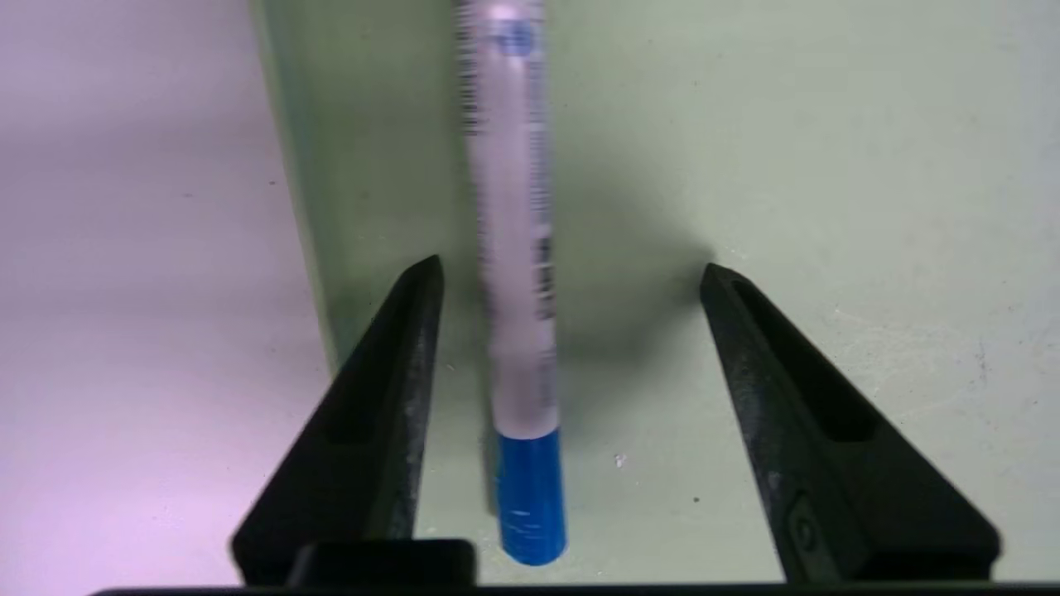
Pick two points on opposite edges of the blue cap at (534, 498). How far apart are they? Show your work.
Actual size ≈ 1.6 cm
Endpoints: (498, 501), (562, 496)
Apparent size = √((562 - 498)² + (501 - 496)²) = 64 px
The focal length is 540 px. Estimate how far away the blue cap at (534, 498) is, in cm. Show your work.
Distance = focal length · actual size / apparent size = 540 · 1.6 / 64 = 13.5 cm
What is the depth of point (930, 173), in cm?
11.4
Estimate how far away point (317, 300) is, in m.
0.125
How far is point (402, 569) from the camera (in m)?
0.061
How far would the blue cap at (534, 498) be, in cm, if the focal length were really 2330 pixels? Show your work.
Distance = focal length · actual size / apparent size = 2330 · 1.6 / 64 = 58.2 cm
